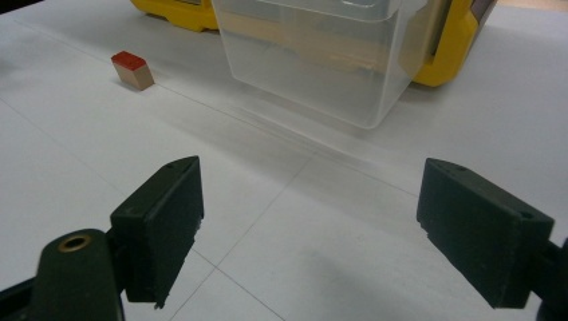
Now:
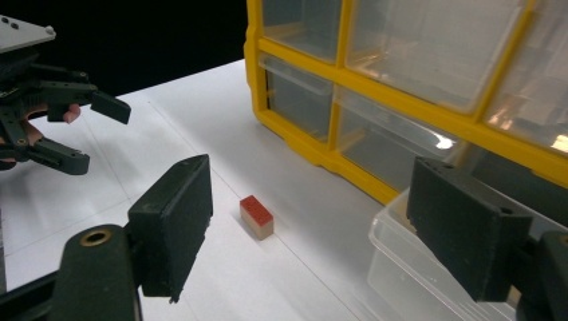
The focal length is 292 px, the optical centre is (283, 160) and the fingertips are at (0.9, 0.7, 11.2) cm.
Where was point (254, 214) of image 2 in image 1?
[125, 63]
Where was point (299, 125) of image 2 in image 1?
out of view
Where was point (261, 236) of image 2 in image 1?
[140, 85]
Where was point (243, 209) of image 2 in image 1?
[115, 64]
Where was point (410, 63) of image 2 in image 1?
out of view
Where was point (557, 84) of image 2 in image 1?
out of view
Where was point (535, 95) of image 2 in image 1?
out of view
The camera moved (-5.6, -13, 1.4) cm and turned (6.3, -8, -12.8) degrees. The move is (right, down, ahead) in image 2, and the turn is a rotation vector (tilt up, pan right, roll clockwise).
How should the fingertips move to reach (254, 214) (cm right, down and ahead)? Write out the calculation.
Same point in image 1: (125, 63)
Lens distortion: small
Corrected for the turn = (125, 63) rotated by (-6.3, 8, 12.8) degrees = (197, 77)
Shift in y = 77 − 214 = -137 px
Pixels from centre = 77 − 160 = -83 px
Depth = (focal length × move down − pixels from centre × move ahead) ÷ shift = (292 × (-13) − (-83) × 1.4) ÷ (-137) = (-3796 − (-116.2)) ÷ (-137) = -3679.8 ÷ (-137) = 26.9 cm
Right of the camera = (x − centre x) × depth ÷ focal length = (254 − 283) × 26.9 ÷ 292 = -2.7 cm
Down from the camera = (y − centre y) × depth ÷ focal length = (214 − 160) × 26.9 ÷ 292 = 5.0 cm
From the fingertips = (right, down, depth) − fingertips = (-2.7, 5.0, 26.9) − (0.9, 0.7, 11.2) = (-3.6, 4.3, 15.7) cm
Would closing now pinch that exact spot? no
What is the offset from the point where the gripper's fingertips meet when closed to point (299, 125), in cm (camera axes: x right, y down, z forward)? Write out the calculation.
Same point in image 1: out of view, so can't triangulate
Estimated depth ≈ 36.0 cm
Right of the camera = (x − centre x) × depth ÷ focal length = (299 − 283) × 36.0 ÷ 292 = 2.0 cm
Down from the camera = (y − centre y) × depth ÷ focal length = (125 − 160) × 36.0 ÷ 292 = -4.3 cm
From the fingertips = (right, down, depth) − fingertips = (2.0, -4.3, 36.0) − (0.9, 0.7, 11.2) = (1.1, -5.0, 24.8) cm
Would closing now pinch that exact spot? no
